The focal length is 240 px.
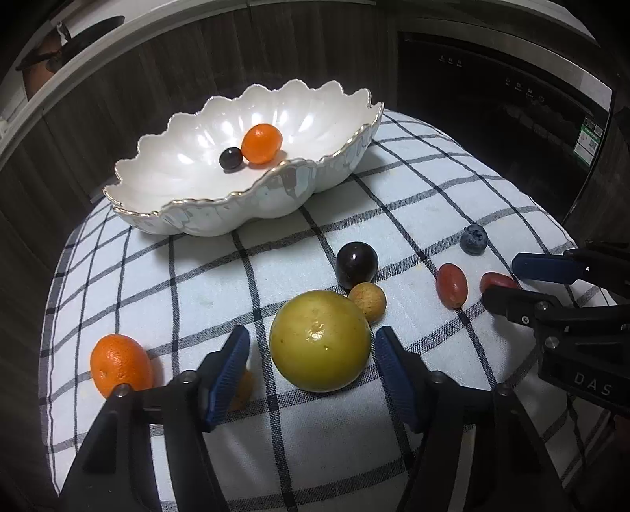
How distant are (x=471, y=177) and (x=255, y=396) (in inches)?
10.34

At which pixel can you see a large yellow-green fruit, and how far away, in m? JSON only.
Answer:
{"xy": [319, 341], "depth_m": 0.091}

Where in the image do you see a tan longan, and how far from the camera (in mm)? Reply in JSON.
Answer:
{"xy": [367, 301], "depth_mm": 121}

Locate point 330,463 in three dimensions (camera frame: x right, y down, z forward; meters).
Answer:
(0.009, 0.094, 0.088)

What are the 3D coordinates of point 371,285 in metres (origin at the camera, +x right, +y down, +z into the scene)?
(0.031, 0.009, 0.126)

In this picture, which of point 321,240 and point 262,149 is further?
point 262,149

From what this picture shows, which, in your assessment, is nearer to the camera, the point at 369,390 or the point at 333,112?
the point at 369,390

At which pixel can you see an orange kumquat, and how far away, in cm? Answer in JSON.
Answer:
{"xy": [261, 142], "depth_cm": 21.1}

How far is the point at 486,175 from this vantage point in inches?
7.60

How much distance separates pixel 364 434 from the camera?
9.5cm

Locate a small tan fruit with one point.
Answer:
(243, 387)

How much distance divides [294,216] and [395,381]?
0.146 m

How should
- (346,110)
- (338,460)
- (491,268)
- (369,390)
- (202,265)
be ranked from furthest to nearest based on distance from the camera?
(346,110), (202,265), (491,268), (369,390), (338,460)

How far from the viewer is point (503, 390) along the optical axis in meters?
0.056

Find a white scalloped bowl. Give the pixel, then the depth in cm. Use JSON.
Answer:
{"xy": [243, 193], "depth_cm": 12.4}

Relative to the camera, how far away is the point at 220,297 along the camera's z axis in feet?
0.502

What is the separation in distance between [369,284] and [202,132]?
0.302 meters

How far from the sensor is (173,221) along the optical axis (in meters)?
0.124

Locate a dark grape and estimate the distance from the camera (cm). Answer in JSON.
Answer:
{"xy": [230, 158], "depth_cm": 22.0}

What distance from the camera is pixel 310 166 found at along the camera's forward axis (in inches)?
4.91

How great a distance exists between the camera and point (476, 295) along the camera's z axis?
129 millimetres

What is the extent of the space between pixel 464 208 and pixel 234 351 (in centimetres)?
19.9

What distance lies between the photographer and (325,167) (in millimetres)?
138
